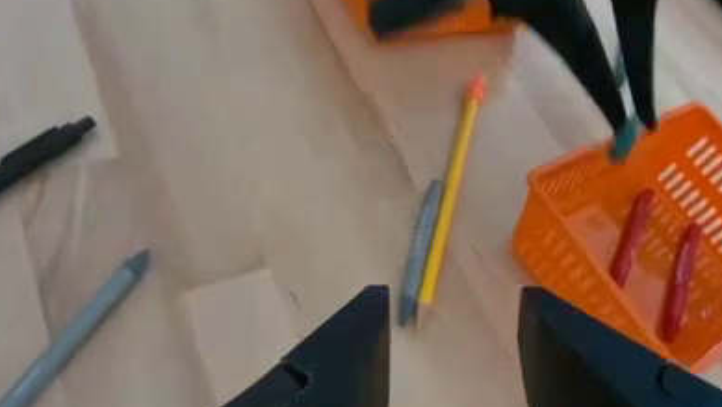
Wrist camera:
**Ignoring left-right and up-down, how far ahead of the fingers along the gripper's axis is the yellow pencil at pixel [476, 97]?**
28.1 cm

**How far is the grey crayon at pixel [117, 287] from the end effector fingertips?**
19.3 cm

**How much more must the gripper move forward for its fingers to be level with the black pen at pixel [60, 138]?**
17.6 cm

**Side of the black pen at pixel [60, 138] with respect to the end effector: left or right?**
Left

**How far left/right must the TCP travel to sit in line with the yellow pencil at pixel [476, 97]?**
Right 3.3 cm

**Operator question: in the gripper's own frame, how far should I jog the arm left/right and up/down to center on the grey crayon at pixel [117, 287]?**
Left 13.1 cm and down 6.4 cm

